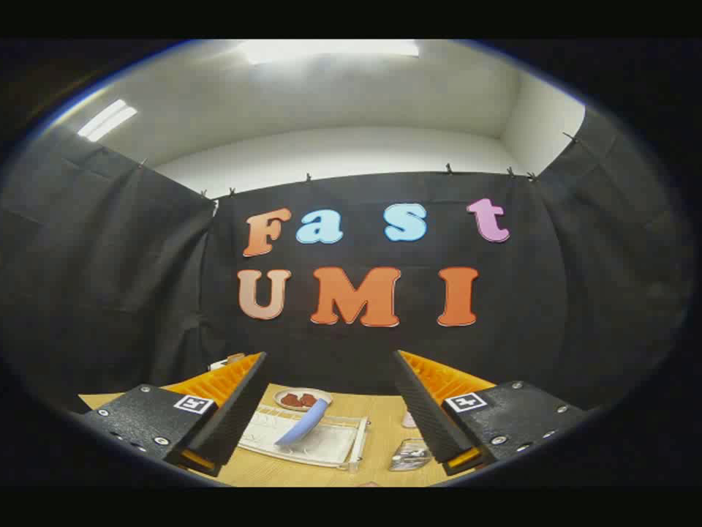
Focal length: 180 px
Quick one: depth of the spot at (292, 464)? 24.0 centimetres
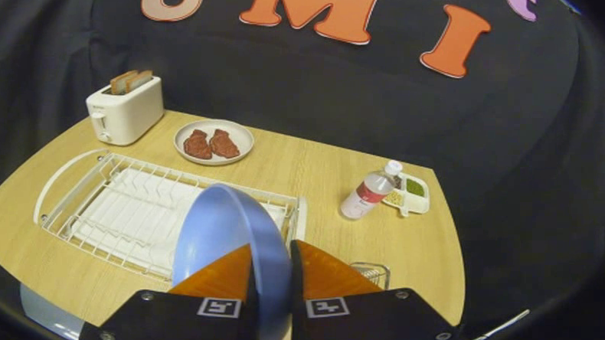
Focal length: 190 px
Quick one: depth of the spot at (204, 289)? 7.2 centimetres
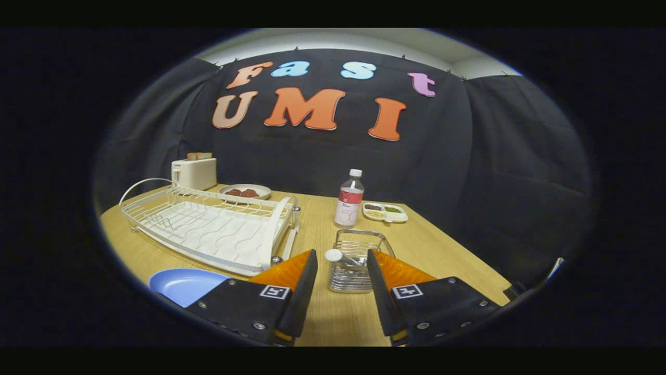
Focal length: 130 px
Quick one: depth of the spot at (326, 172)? 63.2 centimetres
